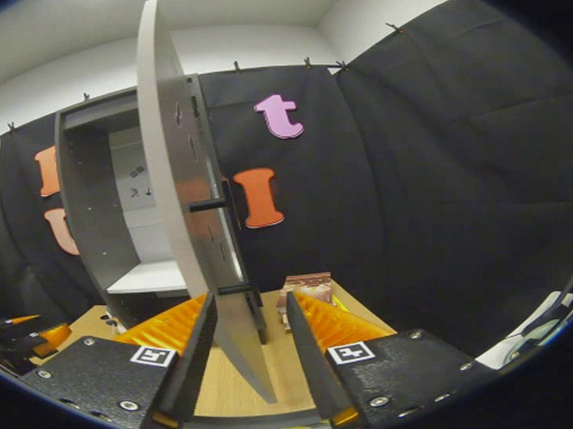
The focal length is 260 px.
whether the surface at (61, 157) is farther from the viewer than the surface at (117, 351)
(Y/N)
Y.
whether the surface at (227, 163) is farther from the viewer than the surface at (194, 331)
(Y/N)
Y.
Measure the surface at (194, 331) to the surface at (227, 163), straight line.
Close to 0.914 m.
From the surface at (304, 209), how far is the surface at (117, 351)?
approx 0.989 m
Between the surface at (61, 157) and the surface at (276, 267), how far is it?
approx 0.909 m
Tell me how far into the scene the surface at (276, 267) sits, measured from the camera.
About 1.047 m from the camera.
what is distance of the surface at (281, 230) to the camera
Close to 1.028 m.
